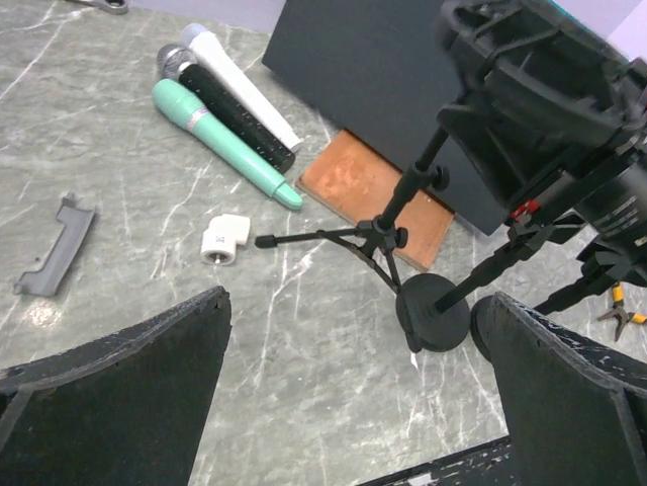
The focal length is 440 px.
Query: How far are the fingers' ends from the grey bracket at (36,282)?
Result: Around 416 mm to the grey bracket at (36,282).
